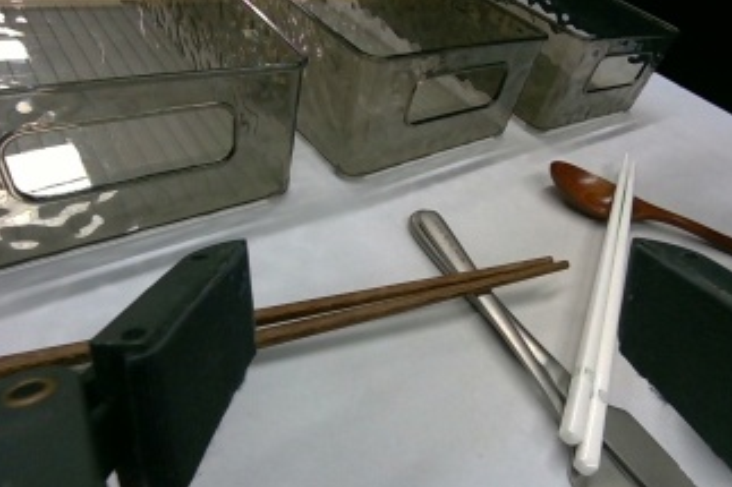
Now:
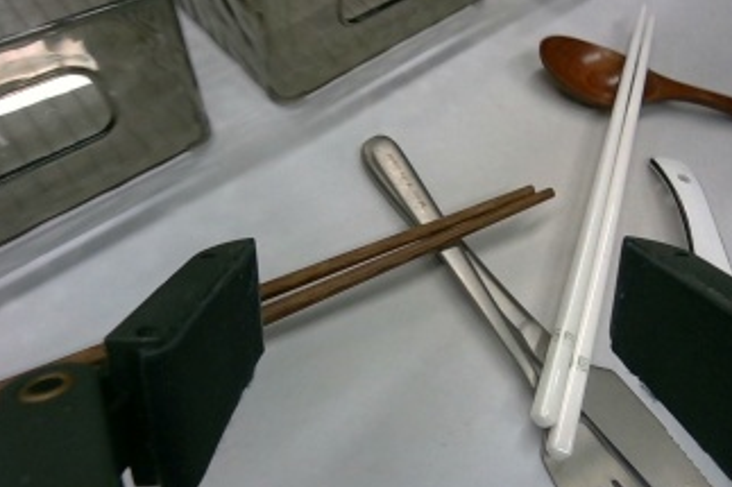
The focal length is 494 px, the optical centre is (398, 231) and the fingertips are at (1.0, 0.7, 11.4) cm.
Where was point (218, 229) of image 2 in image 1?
[288, 258]
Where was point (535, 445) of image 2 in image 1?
[563, 466]
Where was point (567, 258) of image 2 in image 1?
[580, 320]
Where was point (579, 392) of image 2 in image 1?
[601, 419]
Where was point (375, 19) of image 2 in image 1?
[428, 127]
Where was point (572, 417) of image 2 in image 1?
[596, 440]
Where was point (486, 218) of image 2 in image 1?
[514, 275]
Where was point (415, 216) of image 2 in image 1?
[455, 268]
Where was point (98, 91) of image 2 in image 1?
[232, 128]
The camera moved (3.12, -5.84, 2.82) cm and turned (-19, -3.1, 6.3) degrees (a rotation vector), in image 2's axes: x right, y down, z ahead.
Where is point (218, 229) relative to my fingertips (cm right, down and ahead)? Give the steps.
Same point in image 1: (288, 258)
Lens distortion: small
Corrected for the turn = (288, 258) rotated by (19, 3.1, -6.3) degrees = (307, 102)
Parallax in y = 102 − 229 = -127 px
Pixels from centre = 102 − 231 = -129 px
Depth = (focal length × move down − pixels from centre × move ahead) / parallax = (494 × (-5.84) − (-129) × 2.82) / (-127) = (-2884.96 − (-363.78)) / (-127) = -2521.18 / (-127) = 19.9 cm
Right of the camera = (x − centre x) × depth / focal length = (218 − 398) × 19.9 / 494 = -7.3 cm
Down from the camera = (y − centre y) × depth / focal length = (229 − 231) × 19.9 / 494 = -0.1 cm
Offset = (right, down, depth) − fingertips = (-7.3, -0.1, 19.9) − (1.0, 0.7, 11.4) = (-8.3, -0.8, 8.5) cm
Between the fingers? no
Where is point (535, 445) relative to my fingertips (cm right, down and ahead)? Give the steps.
Same point in image 1: (563, 466)
Lens distortion: small
Corrected for the turn = (563, 466) rotated by (19, 3.1, -6.3) degrees = (592, 271)
Parallax in y = 271 − 445 = -174 px
Pixels from centre = 271 − 231 = 40 px
Depth = (focal length × move down − pixels from centre × move ahead) / parallax = (494 × (-5.84) − 40 × 2.82) / (-174) = (-2884.96 − 112.8) / (-174) = -2997.76 / (-174) = 17.2 cm
Right of the camera = (x − centre x) × depth / focal length = (535 − 398) × 17.2 / 494 = 4.8 cm
Down from the camera = (y − centre y) × depth / focal length = (445 − 231) × 17.2 / 494 = 7.5 cm
Offset = (right, down, depth) − fingertips = (4.8, 7.5, 17.2) − (1.0, 0.7, 11.4) = (3.8, 6.8, 5.8) cm
Between the fingers? no
